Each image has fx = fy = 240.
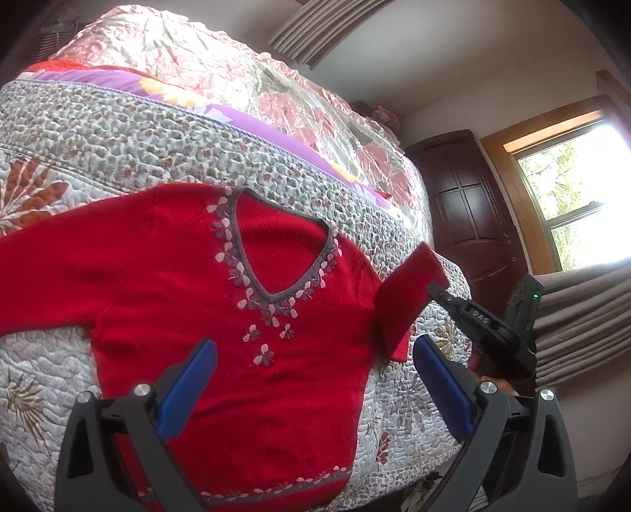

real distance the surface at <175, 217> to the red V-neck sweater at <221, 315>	14 centimetres
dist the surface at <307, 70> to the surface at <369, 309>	165 centimetres
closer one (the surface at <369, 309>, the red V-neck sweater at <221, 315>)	the red V-neck sweater at <221, 315>
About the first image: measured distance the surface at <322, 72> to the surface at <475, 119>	113 centimetres
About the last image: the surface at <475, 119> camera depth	120 centimetres
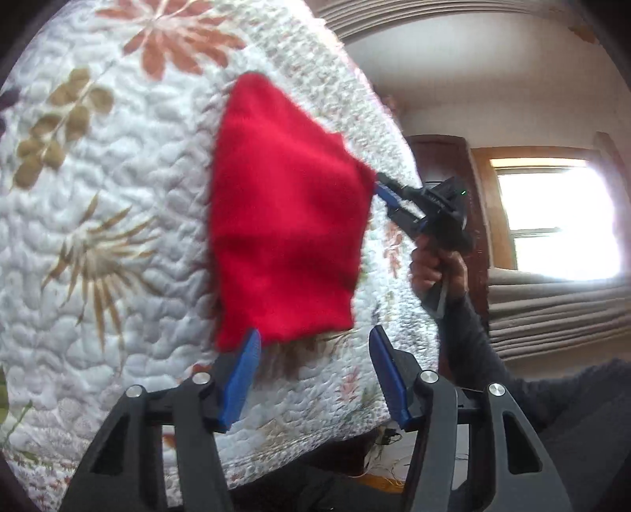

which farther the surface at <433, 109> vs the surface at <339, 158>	the surface at <433, 109>
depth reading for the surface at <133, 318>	13 centimetres
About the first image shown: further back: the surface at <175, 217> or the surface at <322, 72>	the surface at <322, 72>
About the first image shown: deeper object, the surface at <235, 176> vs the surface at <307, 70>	the surface at <307, 70>
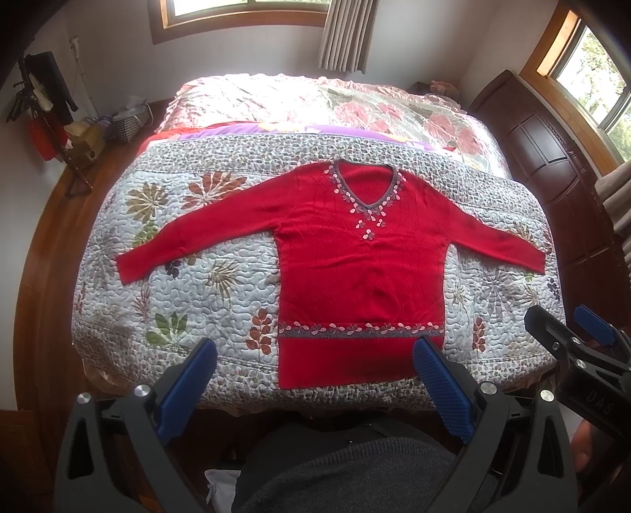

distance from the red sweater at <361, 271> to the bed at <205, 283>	36 centimetres
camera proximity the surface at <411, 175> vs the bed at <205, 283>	the bed at <205, 283>
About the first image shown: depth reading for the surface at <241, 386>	27 centimetres
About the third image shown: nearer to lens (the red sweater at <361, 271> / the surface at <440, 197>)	the red sweater at <361, 271>
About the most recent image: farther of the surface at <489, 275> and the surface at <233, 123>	the surface at <233, 123>
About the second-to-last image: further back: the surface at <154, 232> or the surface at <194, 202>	the surface at <194, 202>
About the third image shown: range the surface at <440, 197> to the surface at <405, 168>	14 centimetres
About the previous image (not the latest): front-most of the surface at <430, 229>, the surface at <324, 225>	the surface at <324, 225>
